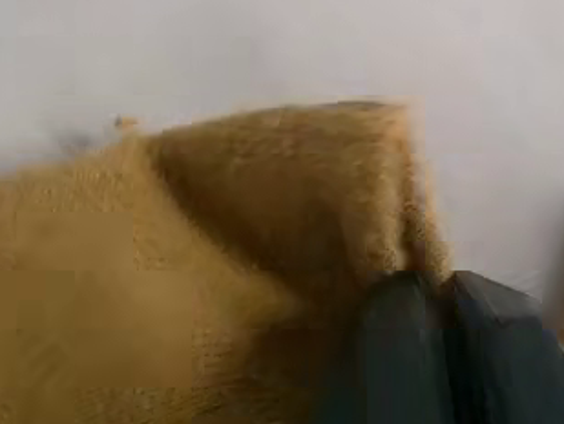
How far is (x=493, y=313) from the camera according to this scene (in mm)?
76

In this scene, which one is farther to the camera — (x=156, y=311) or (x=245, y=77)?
(x=245, y=77)

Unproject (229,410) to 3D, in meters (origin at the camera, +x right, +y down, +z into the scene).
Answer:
(-0.006, 0.024, 0.086)

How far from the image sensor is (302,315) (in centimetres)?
9.8

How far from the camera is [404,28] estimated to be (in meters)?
0.169

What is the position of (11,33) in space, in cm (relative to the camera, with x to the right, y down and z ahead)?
(-4.0, -2.6, 11.2)

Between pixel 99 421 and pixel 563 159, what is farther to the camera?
pixel 563 159

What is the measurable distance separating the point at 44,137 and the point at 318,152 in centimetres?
3.8

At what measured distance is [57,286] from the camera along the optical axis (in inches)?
3.44

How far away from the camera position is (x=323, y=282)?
0.098 metres

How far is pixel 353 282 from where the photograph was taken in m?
0.096

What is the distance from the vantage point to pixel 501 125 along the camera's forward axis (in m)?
0.171

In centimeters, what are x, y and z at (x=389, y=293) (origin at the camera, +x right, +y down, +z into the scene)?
(1.3, 1.0, 8.6)

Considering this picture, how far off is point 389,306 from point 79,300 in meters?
0.037

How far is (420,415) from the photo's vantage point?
0.064 metres

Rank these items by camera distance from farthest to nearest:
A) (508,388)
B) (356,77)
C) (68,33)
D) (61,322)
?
(356,77) → (68,33) → (61,322) → (508,388)

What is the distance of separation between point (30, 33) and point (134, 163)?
29 millimetres

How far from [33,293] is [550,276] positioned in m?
0.110

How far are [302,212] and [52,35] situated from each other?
49 mm

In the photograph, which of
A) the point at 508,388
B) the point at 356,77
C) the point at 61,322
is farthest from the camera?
the point at 356,77

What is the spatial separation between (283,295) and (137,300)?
2.0 centimetres

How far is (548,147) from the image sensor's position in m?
0.178

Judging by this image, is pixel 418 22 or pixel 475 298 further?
pixel 418 22
